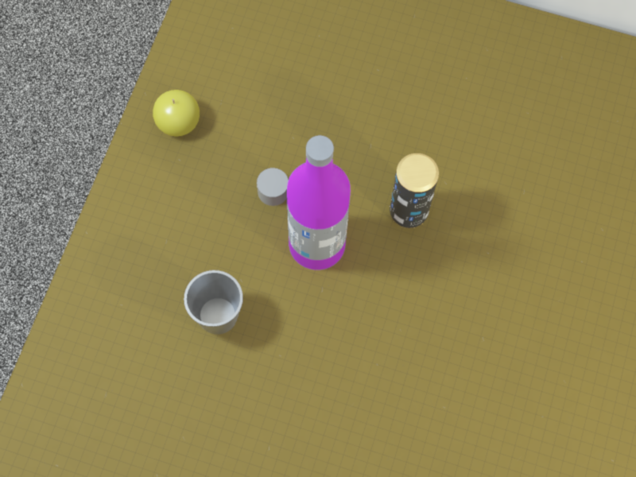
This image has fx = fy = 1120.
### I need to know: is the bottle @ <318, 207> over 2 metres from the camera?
no

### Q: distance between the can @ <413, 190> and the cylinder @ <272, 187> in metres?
0.21 metres

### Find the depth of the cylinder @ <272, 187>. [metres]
1.51 metres

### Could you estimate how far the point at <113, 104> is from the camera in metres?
2.52 metres

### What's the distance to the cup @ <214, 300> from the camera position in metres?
1.48 metres

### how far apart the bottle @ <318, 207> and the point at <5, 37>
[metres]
1.51 metres

